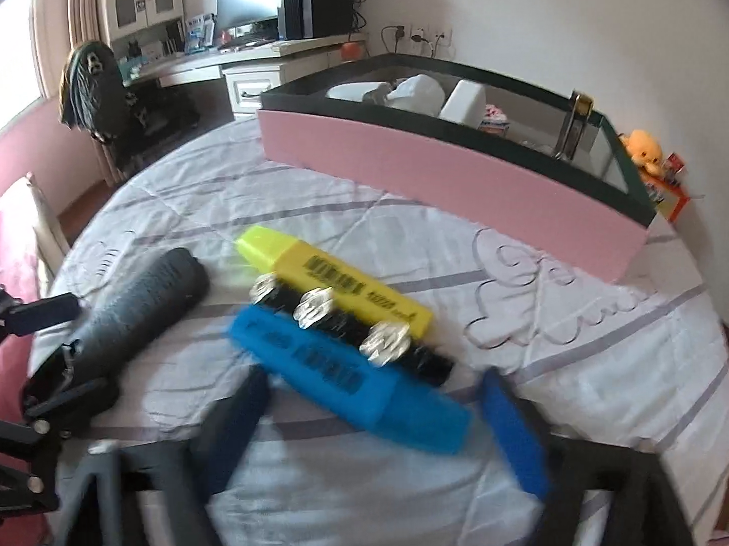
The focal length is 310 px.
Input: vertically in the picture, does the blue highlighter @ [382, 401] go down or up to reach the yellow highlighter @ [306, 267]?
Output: up
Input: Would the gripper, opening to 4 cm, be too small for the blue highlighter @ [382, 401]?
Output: Nope
